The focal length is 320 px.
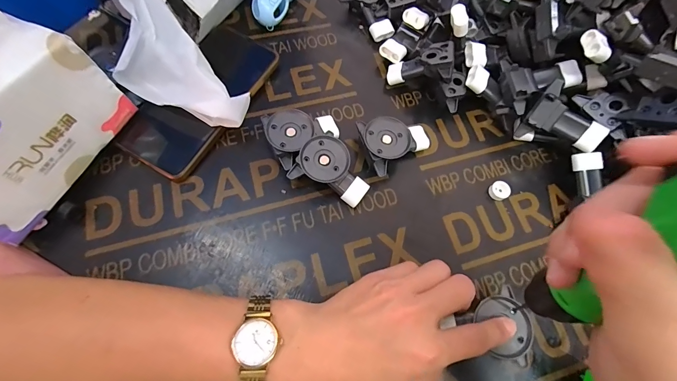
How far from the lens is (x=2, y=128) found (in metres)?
0.207

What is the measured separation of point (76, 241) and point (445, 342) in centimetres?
29.4

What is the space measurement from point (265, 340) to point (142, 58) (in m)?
0.251

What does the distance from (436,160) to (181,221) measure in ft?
0.792

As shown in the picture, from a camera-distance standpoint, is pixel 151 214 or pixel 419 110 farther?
pixel 419 110

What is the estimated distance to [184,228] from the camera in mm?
273

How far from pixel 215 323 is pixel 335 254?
0.109 meters

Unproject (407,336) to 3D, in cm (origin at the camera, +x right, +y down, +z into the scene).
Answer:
(4.3, 9.0, 19.8)

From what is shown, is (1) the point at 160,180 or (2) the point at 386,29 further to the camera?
(2) the point at 386,29

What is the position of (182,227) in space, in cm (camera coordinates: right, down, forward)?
(-13.3, 3.2, 27.3)

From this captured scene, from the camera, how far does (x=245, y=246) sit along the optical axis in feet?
0.891

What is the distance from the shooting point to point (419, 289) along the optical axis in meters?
0.218

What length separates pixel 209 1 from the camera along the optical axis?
287 mm

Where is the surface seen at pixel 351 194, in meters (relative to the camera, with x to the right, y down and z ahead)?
(0.012, 0.003, 0.283)

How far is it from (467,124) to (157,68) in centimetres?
29.8

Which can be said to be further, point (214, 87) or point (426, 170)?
point (426, 170)

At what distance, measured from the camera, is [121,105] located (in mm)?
276

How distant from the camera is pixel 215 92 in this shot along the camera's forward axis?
0.272 m

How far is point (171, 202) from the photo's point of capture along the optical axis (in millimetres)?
281

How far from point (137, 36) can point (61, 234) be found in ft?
0.575

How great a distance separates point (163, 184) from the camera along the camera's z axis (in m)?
0.285
